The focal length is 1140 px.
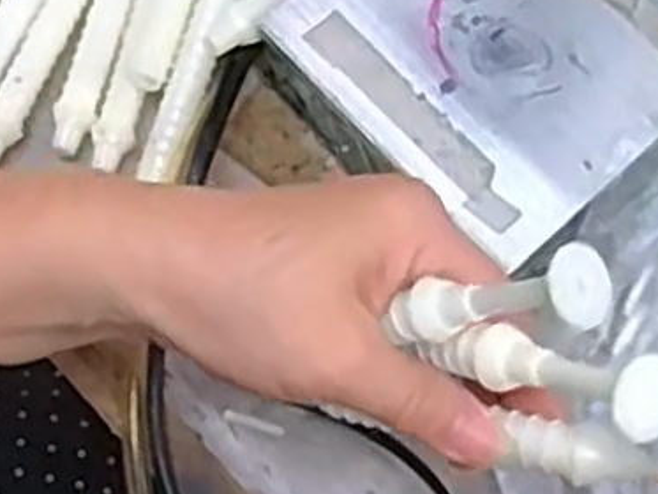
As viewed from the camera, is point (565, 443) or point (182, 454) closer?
point (565, 443)

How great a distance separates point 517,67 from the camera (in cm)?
38.8

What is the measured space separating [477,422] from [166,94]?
0.575ft

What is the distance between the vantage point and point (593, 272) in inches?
10.13

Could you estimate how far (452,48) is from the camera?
0.39m

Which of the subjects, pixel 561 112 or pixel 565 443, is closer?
pixel 565 443

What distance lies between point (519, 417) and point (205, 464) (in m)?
0.11

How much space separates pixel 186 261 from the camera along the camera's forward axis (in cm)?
28.4

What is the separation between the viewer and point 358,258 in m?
0.29

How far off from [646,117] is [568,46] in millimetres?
35

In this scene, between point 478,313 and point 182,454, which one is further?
point 182,454

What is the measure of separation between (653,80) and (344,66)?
103 mm

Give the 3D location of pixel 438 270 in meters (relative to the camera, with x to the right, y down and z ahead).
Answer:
(0.028, 0.006, 0.292)

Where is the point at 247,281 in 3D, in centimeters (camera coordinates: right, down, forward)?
(-2.0, 0.8, 28.1)

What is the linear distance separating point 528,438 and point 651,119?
13.4 centimetres

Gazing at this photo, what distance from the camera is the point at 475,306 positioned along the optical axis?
27.9 cm

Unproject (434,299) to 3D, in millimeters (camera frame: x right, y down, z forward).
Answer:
(26, 13, 284)

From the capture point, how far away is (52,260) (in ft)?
0.95

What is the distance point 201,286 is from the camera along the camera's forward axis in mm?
282

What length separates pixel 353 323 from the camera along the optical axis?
285 mm

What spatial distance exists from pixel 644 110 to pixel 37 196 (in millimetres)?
203
